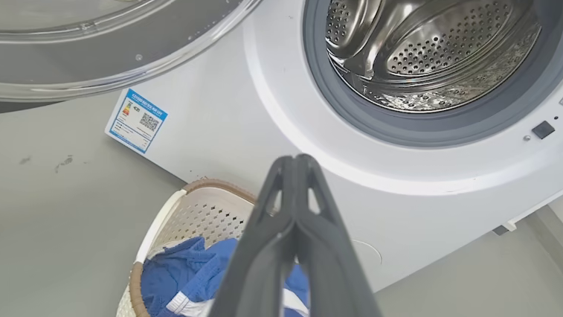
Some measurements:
The distance between the camera and the surface at (325,76) comes out to 51 cm.
The z-distance from the camera to the surface at (286,50) is 49 cm.
The segment joining the surface at (325,76) and the surface at (33,242) has a length of 45 cm.
From the lens, the surface at (33,242) is about 51 cm away.
The camera is separated from the surface at (432,277) by 95 cm.
Of the surface at (549,175) and the surface at (516,271), the one sitting further away is the surface at (516,271).
The depth of the surface at (533,223) is 160 cm.
